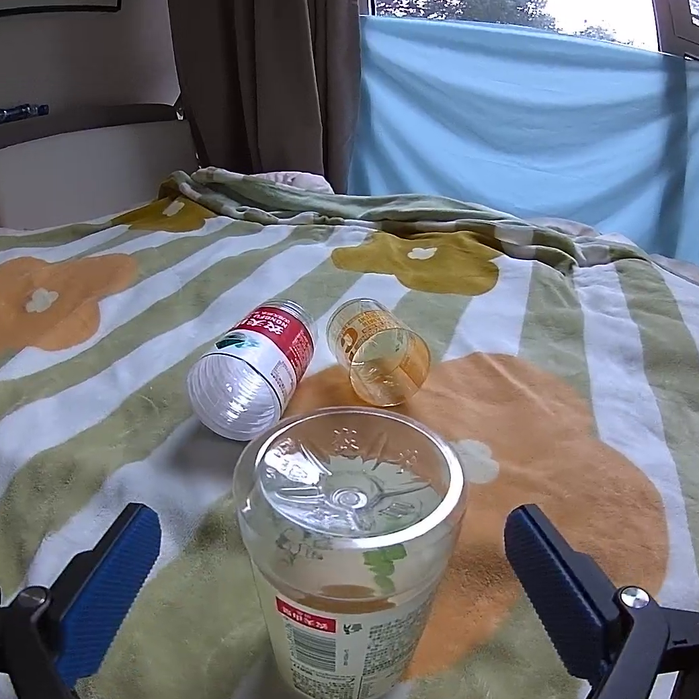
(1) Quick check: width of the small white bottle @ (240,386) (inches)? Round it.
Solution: 2
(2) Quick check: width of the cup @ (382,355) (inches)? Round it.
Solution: 2
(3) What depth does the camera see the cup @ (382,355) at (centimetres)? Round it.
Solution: 28
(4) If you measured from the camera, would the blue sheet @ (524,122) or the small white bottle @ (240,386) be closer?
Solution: small white bottle
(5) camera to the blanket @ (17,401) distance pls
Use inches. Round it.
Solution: 11
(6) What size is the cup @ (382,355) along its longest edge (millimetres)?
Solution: 87
